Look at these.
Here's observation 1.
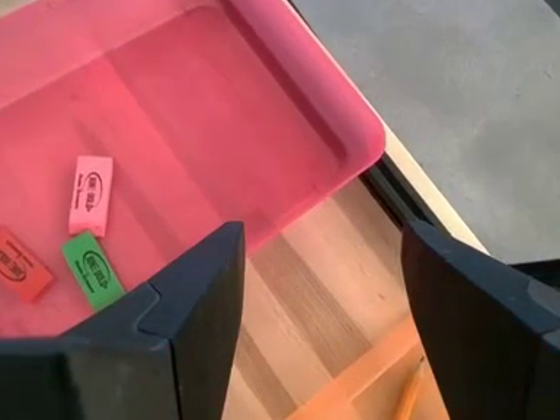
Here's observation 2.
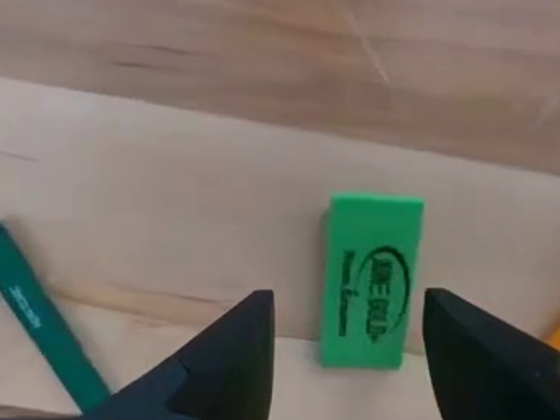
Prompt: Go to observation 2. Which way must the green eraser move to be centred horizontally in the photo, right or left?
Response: left

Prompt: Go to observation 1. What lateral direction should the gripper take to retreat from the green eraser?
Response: right

